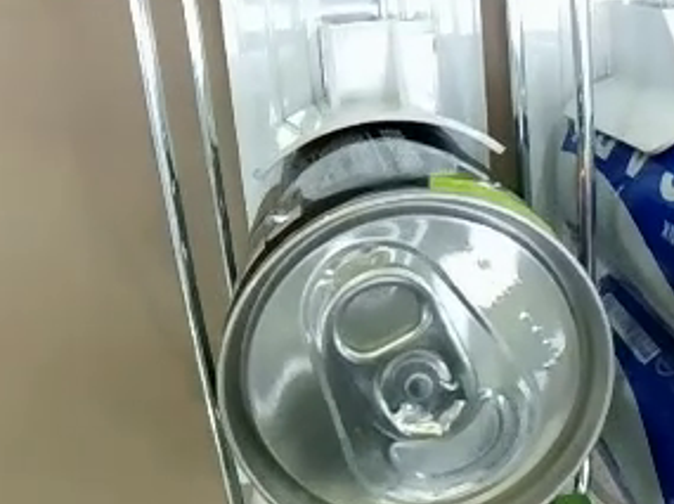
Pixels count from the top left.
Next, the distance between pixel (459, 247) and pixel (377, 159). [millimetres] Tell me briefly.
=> 24 mm or so.
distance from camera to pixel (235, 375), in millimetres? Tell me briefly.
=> Pixel (235, 375) sits about 108 mm away.
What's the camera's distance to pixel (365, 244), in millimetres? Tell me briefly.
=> Depth: 105 mm.
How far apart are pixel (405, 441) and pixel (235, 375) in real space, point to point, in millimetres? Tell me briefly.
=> Somewhere around 24 mm.
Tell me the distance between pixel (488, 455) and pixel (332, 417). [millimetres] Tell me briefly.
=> Close to 22 mm.
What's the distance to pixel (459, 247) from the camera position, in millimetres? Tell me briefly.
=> 107 mm from the camera.
